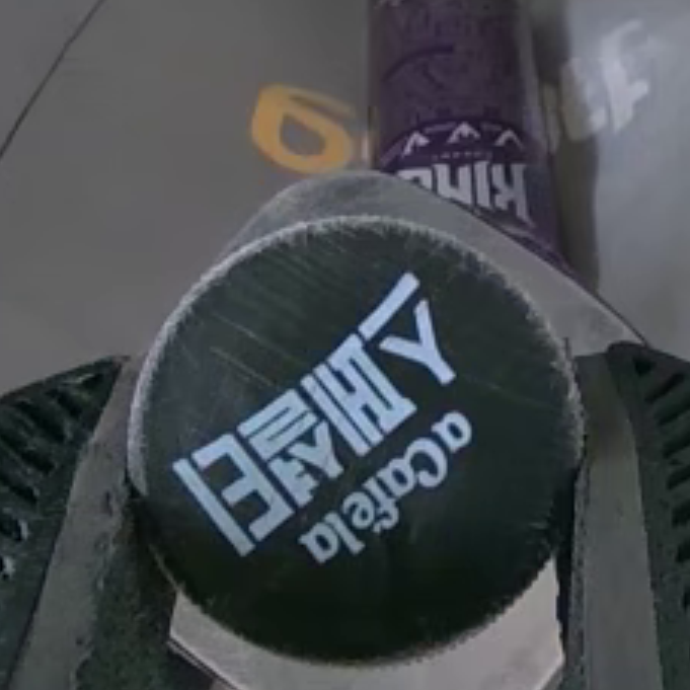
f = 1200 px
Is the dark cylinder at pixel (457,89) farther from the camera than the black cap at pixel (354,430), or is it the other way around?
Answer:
the dark cylinder
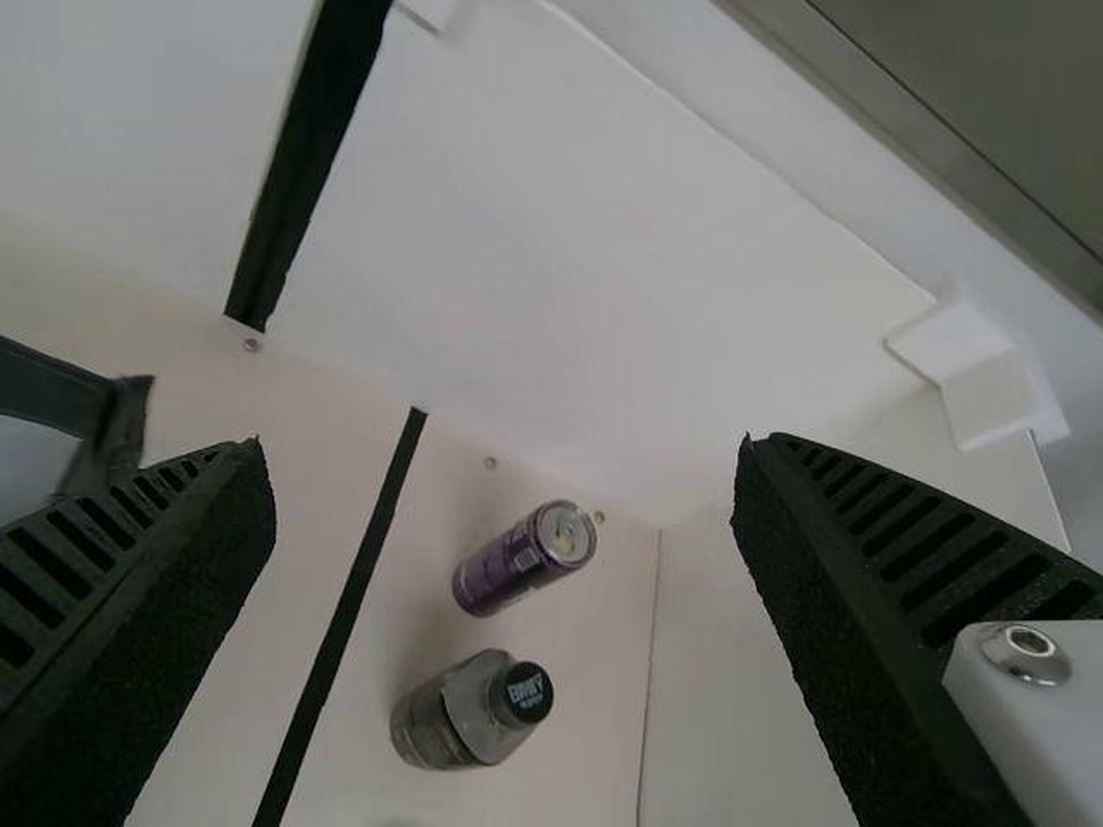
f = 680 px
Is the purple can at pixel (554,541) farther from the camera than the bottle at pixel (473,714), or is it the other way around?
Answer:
the purple can
